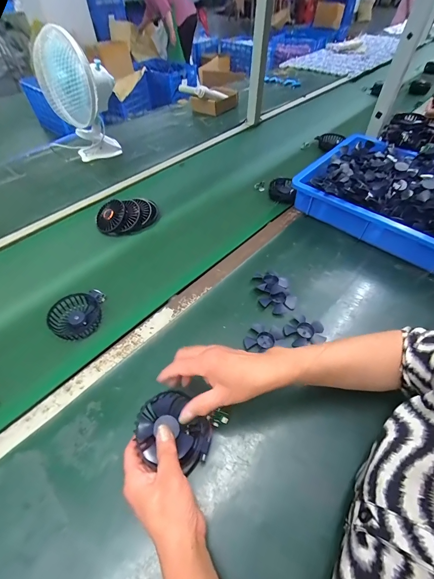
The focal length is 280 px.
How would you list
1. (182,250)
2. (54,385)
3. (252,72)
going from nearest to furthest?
(54,385) → (182,250) → (252,72)

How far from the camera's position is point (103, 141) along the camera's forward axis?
911mm

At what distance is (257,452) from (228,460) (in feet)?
0.14

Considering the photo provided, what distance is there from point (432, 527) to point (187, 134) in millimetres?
1258

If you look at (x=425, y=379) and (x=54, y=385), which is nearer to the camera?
(x=425, y=379)

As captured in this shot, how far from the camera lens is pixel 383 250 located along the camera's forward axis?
2.097 feet

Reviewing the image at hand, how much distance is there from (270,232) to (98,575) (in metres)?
0.64

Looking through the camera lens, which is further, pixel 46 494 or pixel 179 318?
pixel 179 318

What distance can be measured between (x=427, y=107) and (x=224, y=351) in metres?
1.20

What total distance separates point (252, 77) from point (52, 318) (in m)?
1.07

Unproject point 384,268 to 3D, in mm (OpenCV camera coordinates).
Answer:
(366, -45, 613)

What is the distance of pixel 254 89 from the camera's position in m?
1.03

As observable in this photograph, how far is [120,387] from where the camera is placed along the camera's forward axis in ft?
1.43

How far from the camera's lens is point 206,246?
0.71m

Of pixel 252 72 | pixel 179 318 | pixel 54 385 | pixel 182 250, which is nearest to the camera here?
pixel 179 318

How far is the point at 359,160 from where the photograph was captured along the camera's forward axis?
2.466ft

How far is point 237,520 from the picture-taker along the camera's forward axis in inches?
13.32

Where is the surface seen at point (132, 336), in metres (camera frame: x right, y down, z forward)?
(-0.151, 0.083, 0.499)

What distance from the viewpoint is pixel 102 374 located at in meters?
0.45

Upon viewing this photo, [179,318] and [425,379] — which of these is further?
[179,318]

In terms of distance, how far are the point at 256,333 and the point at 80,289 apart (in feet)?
1.33

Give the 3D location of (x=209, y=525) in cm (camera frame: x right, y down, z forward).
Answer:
(-0.9, 28.0, 33.4)

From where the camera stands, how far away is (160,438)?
32.8 cm
